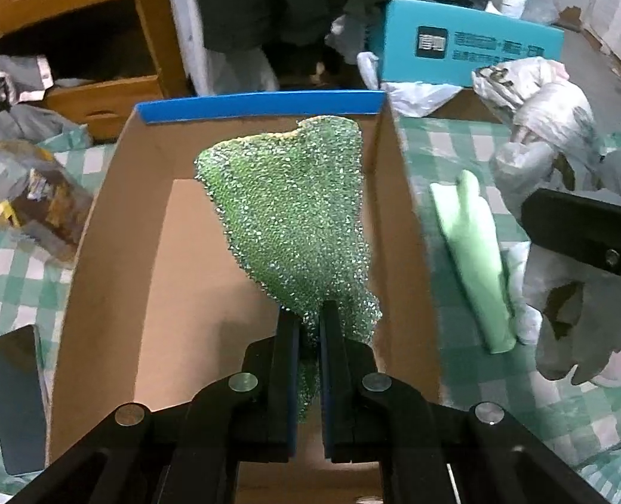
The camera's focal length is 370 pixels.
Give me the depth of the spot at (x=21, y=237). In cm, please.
About 25.5 centimetres.
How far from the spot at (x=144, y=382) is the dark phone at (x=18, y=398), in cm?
About 15.4 centimetres.
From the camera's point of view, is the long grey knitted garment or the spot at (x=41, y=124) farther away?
I can't answer that: there isn't a long grey knitted garment in the photo.
